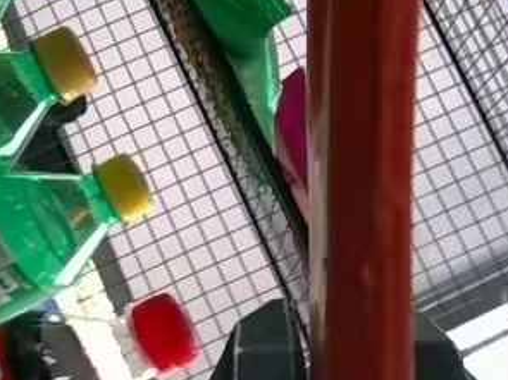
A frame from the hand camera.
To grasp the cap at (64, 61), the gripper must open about 2.0 centimeters.
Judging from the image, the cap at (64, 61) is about 3.1 centimeters long.
